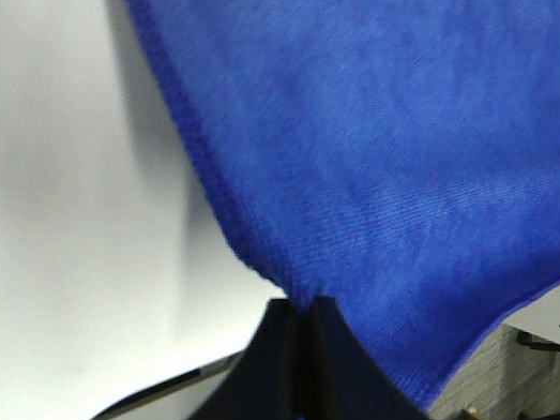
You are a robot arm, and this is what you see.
The camera's distance to the surface at (110, 140) comes out to 15.6 cm.
The camera's distance to the surface at (417, 113) comes out to 22.9 cm.
The camera's distance to the surface at (166, 328) comes out to 18.3 cm.
The camera's distance to the surface at (157, 168) comes out to 16.7 cm.
The camera's distance to the surface at (149, 362) comes out to 18.1 cm.
